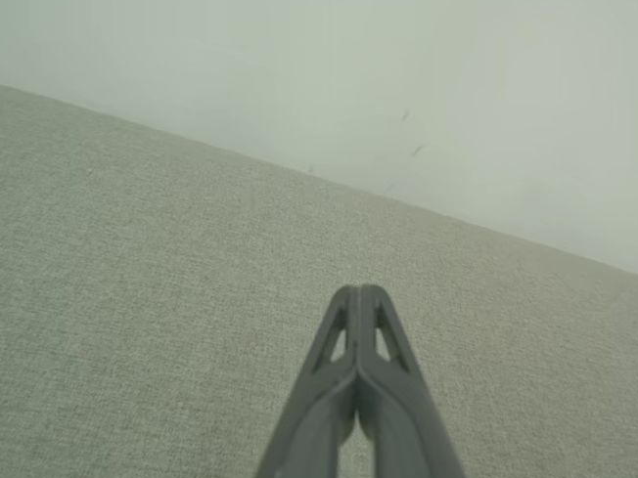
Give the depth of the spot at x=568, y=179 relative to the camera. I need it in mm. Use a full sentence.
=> Looking through the camera, the spot at x=568, y=179 is about 609 millimeters away.
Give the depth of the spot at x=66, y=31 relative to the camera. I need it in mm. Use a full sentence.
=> Looking through the camera, the spot at x=66, y=31 is about 514 millimeters away.
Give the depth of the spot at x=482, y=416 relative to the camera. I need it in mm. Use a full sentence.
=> Looking through the camera, the spot at x=482, y=416 is about 236 millimeters away.
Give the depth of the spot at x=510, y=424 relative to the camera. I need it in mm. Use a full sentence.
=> Looking through the camera, the spot at x=510, y=424 is about 238 millimeters away.
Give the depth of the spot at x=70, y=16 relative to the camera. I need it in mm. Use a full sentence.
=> Looking through the camera, the spot at x=70, y=16 is about 506 millimeters away.
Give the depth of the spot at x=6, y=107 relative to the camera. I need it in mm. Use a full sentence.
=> Looking through the camera, the spot at x=6, y=107 is about 363 millimeters away.
